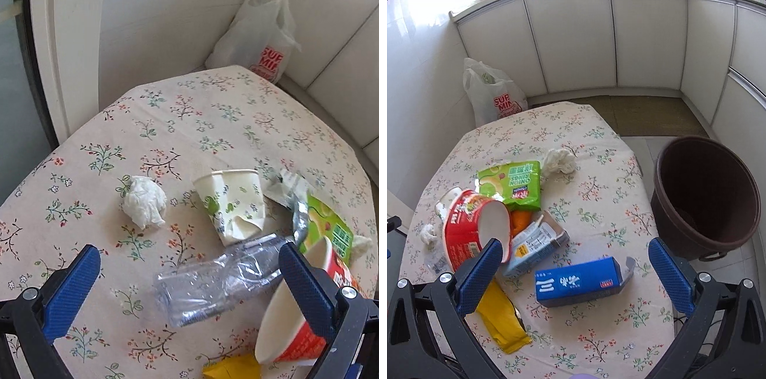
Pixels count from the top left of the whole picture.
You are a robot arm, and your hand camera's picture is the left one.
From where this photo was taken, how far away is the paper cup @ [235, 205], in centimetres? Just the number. 25.4
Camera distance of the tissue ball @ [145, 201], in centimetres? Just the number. 21.8
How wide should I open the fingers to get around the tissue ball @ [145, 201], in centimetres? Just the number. 4.6
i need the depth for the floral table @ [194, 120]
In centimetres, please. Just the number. 32.5
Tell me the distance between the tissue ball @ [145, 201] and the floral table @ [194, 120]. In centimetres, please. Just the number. 16.5
